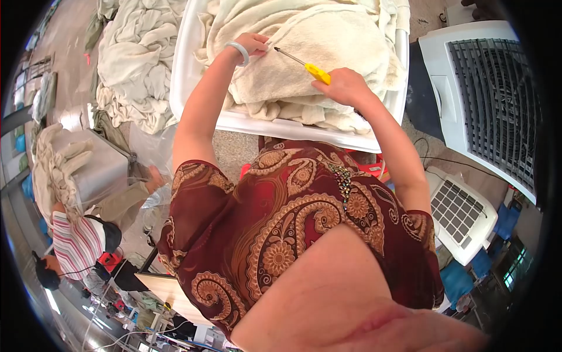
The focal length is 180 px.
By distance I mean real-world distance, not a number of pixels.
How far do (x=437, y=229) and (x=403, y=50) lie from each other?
50.00 inches

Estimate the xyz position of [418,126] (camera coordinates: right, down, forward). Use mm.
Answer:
(1186, -336, 1078)

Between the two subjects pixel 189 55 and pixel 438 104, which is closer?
pixel 189 55

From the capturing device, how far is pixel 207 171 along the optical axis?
231mm

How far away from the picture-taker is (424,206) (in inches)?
8.02

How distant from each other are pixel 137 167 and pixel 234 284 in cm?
187.3

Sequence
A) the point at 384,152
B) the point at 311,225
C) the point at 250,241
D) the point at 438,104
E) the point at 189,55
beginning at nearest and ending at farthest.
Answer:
the point at 250,241 < the point at 311,225 < the point at 384,152 < the point at 189,55 < the point at 438,104

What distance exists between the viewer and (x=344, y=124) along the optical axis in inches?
20.25

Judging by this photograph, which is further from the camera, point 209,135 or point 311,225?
point 209,135

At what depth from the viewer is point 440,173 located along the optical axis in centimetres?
111.8

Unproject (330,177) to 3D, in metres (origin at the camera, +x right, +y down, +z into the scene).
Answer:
(0.082, 0.014, 0.249)

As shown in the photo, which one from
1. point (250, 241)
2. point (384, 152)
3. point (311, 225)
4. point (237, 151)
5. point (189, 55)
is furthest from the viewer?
point (237, 151)

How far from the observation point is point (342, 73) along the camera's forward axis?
0.276 m

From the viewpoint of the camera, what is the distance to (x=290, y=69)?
0.371 meters

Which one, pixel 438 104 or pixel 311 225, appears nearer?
pixel 311 225

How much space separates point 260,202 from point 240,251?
7.9 centimetres

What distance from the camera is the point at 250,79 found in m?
0.419

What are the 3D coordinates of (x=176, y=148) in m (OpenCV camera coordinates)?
(-0.158, -0.031, 0.262)

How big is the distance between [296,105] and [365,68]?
0.834ft

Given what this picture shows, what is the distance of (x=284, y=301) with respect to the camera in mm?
123

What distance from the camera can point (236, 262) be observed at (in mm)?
148

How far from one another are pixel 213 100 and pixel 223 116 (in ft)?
0.697

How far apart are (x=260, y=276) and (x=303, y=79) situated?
398 millimetres
